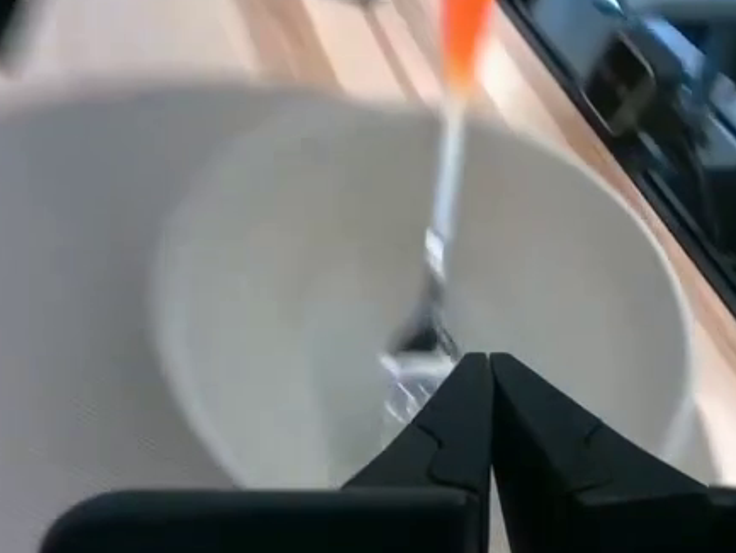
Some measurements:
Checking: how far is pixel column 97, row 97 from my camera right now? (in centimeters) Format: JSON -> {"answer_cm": 28}
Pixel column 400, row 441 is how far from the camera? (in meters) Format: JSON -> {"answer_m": 0.07}
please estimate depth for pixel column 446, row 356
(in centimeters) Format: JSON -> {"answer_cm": 21}
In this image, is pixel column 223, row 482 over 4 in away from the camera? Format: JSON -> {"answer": true}
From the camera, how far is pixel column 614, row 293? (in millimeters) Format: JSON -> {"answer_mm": 189}
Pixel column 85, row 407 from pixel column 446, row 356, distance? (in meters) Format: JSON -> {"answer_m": 0.13}
